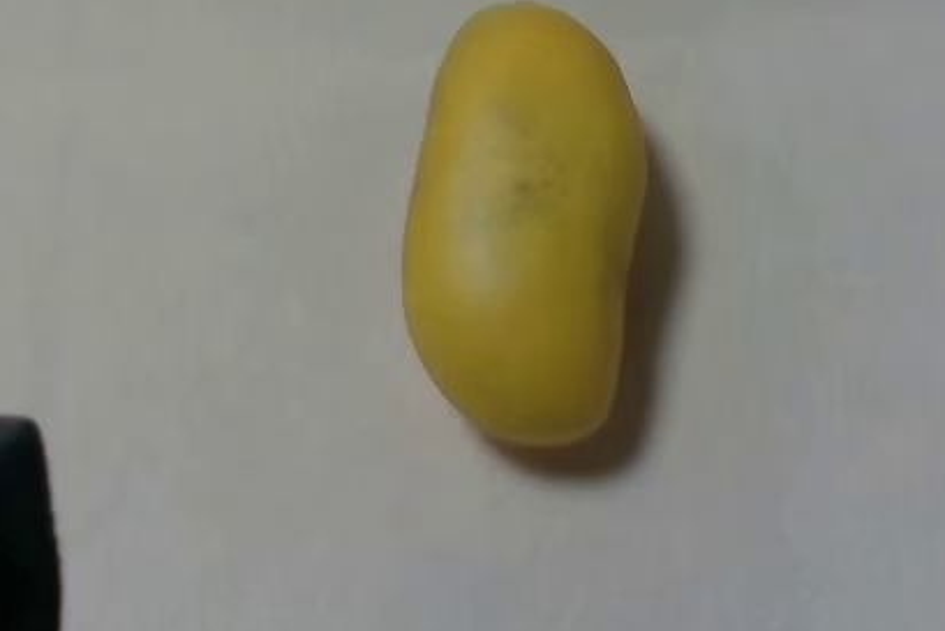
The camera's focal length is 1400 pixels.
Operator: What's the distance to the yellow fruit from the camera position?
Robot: 34.5 cm
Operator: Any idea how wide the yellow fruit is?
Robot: 5.9 cm
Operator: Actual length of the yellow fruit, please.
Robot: 11.3 cm
